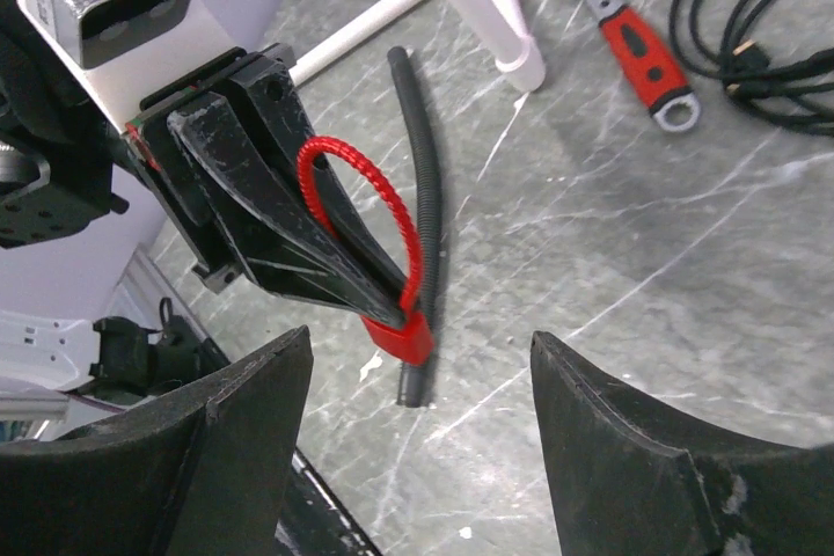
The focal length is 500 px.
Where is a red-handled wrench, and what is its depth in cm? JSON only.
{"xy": [649, 66], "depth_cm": 40.4}
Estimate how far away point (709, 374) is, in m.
0.342
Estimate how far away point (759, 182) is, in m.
0.354
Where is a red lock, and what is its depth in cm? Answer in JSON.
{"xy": [407, 344], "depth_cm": 25.0}
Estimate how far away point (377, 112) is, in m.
0.589
